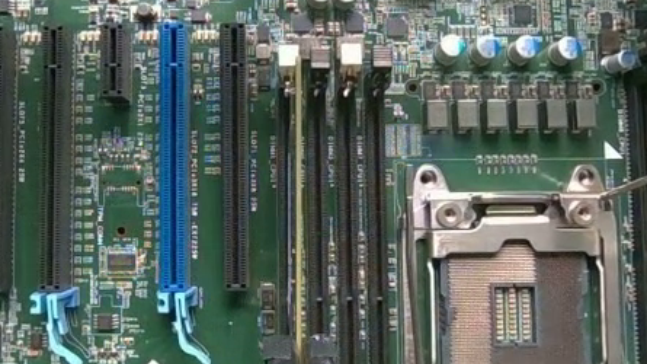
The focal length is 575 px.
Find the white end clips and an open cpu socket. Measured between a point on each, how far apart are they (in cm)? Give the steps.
White end clips: pixel (286, 55), depth ~ 18.6 cm
Open cpu socket: pixel (517, 309), depth ~ 19.9 cm
Difference in the image plane ~ 11.8 cm
Depth difference = 19.9 - 18.6 = 1.3 cm
Total distance = sqrt(difference in the image plane**2 + depth difference**2) = sqrt(11.8**2 + 1.3**2) = 11.9 cm
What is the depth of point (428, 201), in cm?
20.0
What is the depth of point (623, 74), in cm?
20.6
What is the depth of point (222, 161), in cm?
20.1
